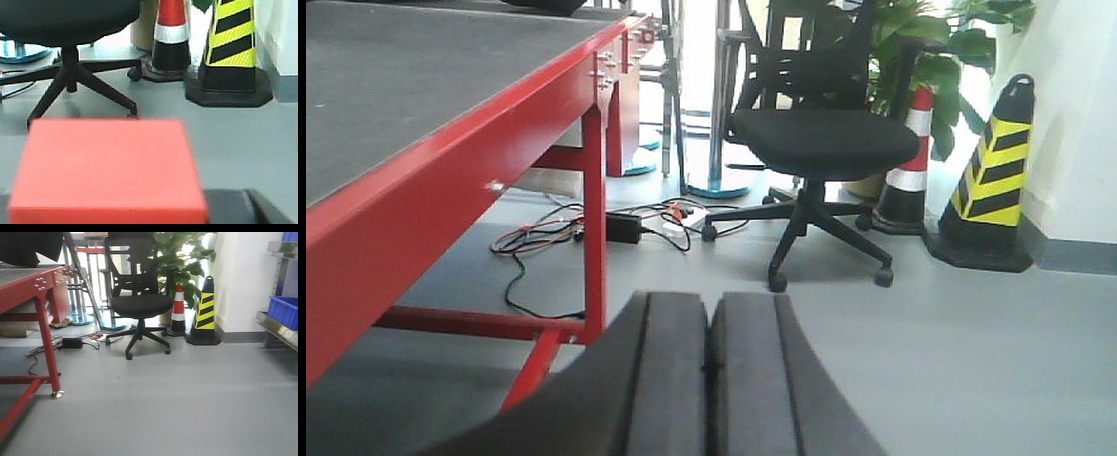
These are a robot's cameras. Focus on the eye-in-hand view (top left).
distance from camera to the spot at pixel (235, 41) (m) = 2.12
the black office chair at (64, 7) depth estimate (m) = 1.83
nearer of the yellow-and-black striped cone at (232, 23) and the spot at pixel (109, 208) = spot at pixel (109, 208)
distance from camera to the spot at pixel (149, 33) (m) = 2.53
front-most of the spot at pixel (272, 62), the spot at pixel (106, 125) = spot at pixel (106, 125)
depth to the spot at pixel (33, 5) (m) = 1.85
the spot at pixel (0, 92) camera range (m) = 2.22
true distance the black office chair at (64, 7) to the spot at pixel (235, 41) (m) = 0.68
